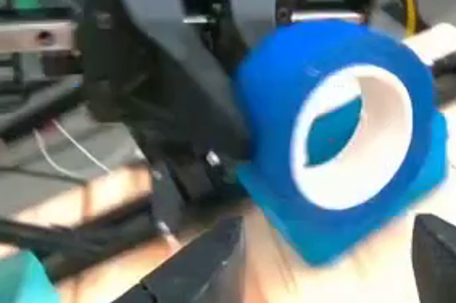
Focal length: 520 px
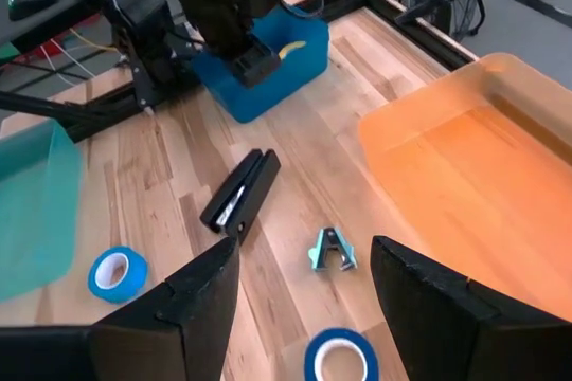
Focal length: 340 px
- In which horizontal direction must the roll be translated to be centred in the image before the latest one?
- left
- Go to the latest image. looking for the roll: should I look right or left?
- left
